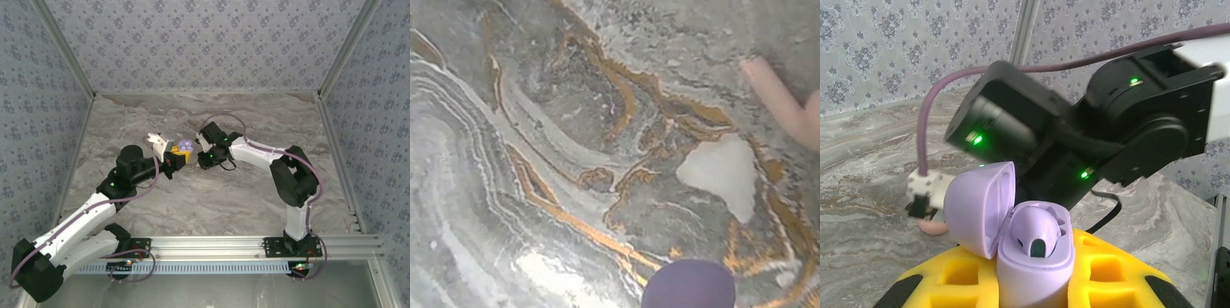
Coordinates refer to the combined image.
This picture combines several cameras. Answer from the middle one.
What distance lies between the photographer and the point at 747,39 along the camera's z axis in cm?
13.1

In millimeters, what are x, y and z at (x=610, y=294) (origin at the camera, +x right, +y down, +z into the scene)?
(-1, 37, 150)

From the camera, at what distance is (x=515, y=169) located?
0.16m

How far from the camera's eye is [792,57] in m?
0.13

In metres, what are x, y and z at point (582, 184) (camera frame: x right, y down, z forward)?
(-0.008, 0.008, 0.151)

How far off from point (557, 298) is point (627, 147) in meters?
0.05

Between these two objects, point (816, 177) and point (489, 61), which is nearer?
point (816, 177)

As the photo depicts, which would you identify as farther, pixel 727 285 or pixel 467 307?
pixel 467 307

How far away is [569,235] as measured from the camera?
0.503 ft

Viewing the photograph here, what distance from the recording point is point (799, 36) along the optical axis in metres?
0.13

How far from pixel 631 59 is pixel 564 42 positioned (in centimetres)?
2.0

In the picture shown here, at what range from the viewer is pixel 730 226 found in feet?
0.45

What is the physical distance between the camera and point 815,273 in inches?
5.05

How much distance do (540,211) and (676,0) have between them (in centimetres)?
6.7

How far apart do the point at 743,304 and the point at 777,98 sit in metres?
0.05

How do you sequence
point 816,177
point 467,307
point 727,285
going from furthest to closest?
1. point 467,307
2. point 816,177
3. point 727,285

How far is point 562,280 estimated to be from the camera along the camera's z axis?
6.11 inches
